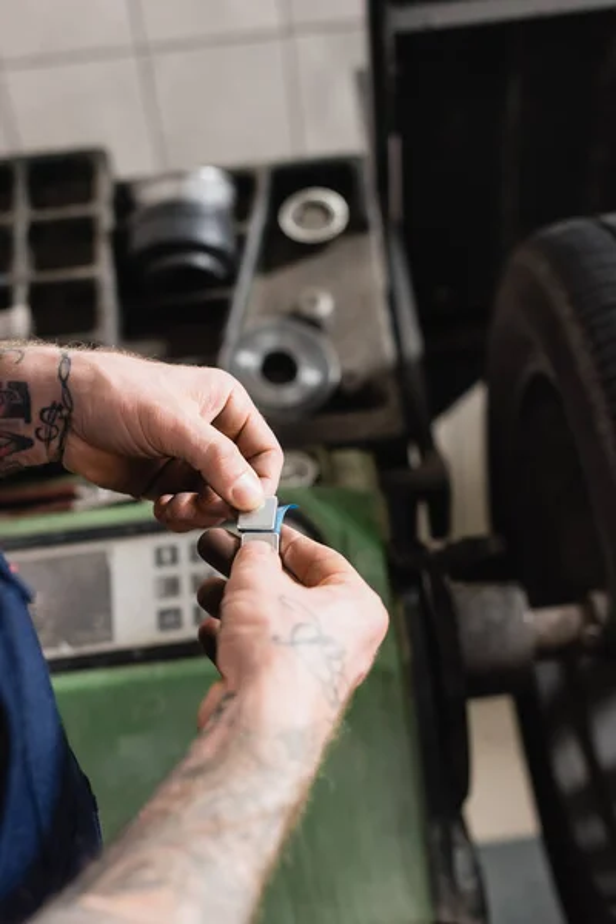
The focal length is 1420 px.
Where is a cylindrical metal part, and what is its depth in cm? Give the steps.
Location: (518, 630)
Opposite edges: (459, 636), (604, 622)
Size in the image = √((604 - 459)² + (636 - 622)²) = 146 px
Physical size ≈ 17.2 cm
Distance = focal length · physical size / size in the image = 1420 · 17.2 / 146 = 167.3 cm
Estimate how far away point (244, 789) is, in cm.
107.9
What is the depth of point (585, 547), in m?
1.933
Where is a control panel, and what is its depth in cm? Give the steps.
Location: (114, 593)
Opposite edges: (34, 598), (214, 572)
Size in the image = √((214 - 34)² + (598 - 572)²) = 182 px
Physical size ≈ 20.7 cm
Distance = focal length · physical size / size in the image = 1420 · 20.7 / 182 = 161.5 cm
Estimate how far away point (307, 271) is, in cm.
215.6
